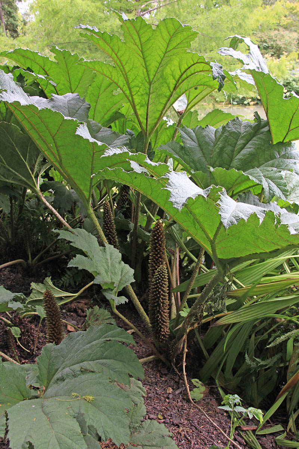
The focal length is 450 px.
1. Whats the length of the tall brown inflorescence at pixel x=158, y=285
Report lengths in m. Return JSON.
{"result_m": 0.69}
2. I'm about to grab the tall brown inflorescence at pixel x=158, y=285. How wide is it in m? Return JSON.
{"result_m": 0.10}
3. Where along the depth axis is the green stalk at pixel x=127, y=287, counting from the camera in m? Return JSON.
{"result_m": 2.55}
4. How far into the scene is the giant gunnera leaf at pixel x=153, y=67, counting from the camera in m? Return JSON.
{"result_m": 2.60}
